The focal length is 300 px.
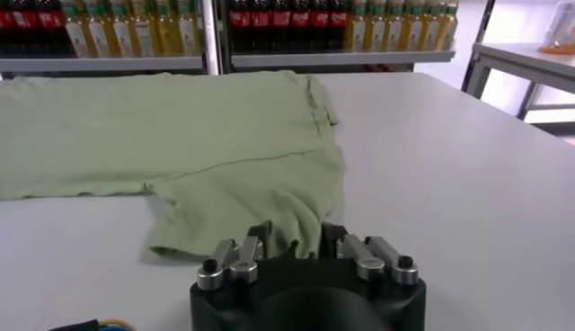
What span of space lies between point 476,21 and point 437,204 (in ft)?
6.145

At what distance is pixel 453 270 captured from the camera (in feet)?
0.657

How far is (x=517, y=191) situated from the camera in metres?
0.273

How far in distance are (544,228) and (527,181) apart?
74 millimetres

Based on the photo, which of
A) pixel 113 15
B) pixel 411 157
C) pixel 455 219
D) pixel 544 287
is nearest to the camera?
pixel 544 287

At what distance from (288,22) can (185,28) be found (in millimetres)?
358

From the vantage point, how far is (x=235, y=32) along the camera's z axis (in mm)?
1029

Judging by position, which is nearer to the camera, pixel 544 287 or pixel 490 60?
pixel 544 287

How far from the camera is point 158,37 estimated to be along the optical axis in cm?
102.4

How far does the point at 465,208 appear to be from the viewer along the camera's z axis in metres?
0.251

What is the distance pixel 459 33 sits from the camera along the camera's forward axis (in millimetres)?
1665

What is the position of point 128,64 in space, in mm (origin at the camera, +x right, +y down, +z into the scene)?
(-567, -359, 1024)

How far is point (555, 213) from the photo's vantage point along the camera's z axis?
0.811 feet

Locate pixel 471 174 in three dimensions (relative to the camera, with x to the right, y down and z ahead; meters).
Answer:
(0.182, 0.008, 0.295)

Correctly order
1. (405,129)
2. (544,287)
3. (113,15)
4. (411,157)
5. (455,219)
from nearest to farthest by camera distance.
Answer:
(544,287)
(455,219)
(411,157)
(405,129)
(113,15)

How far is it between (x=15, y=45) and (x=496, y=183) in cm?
140.1

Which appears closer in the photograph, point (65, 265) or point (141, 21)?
point (65, 265)

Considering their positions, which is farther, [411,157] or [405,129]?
[405,129]

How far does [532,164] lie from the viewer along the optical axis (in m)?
0.314

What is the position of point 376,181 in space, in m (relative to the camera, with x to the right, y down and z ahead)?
(0.084, 0.014, 0.286)

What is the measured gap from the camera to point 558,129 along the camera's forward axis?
2.138 meters

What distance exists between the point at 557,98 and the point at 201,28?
2550 millimetres

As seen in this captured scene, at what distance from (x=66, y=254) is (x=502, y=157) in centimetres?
41.6
